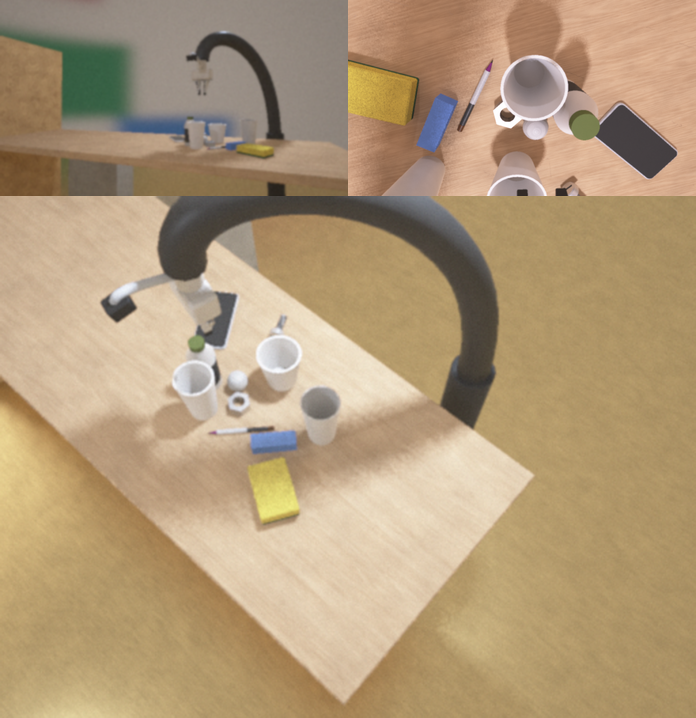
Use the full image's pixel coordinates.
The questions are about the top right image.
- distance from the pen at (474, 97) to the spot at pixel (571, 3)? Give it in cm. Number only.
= 19.7
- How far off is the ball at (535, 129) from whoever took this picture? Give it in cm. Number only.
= 33.9
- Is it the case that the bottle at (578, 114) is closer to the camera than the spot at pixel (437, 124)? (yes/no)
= Yes
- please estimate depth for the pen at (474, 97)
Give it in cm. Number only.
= 35.5
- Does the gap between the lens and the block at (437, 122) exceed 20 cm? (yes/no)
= Yes
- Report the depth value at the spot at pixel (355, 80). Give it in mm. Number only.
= 323
